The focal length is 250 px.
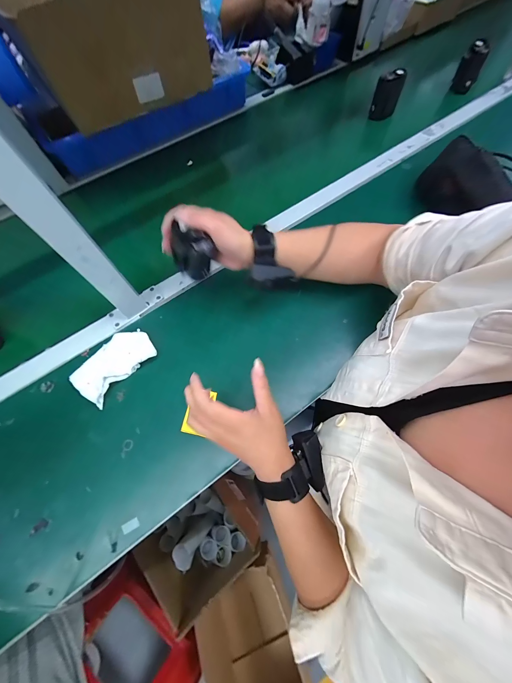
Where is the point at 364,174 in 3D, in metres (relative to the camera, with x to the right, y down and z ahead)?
(0.249, -0.384, 0.575)

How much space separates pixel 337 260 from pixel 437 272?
0.176 metres

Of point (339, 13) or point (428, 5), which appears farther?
point (428, 5)

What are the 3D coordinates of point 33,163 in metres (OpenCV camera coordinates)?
(-0.489, -0.392, 0.551)

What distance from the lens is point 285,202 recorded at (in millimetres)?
1020

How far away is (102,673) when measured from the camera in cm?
76.7

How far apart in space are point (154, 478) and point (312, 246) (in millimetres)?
416

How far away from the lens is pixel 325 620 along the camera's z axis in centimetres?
25.3

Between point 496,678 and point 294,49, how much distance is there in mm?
1159

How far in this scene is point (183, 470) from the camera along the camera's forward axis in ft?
1.109

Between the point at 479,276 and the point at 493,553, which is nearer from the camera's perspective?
the point at 493,553

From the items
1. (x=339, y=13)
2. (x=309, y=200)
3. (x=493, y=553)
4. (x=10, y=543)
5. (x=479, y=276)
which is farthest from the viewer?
(x=339, y=13)

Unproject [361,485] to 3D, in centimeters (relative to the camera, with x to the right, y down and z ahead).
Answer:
(9.4, 12.8, 22.4)

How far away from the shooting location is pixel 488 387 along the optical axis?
17.5 cm

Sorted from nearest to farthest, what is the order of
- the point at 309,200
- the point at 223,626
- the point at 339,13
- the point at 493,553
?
the point at 493,553 → the point at 309,200 → the point at 339,13 → the point at 223,626

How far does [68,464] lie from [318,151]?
100.4 cm

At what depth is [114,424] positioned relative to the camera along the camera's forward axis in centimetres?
37.2

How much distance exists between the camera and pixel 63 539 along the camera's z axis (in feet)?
1.044

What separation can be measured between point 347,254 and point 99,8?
0.612 m

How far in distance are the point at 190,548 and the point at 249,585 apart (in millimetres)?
332

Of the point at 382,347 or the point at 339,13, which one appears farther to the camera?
the point at 339,13

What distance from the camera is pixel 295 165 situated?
0.864 metres

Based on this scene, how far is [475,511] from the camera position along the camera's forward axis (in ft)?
0.486
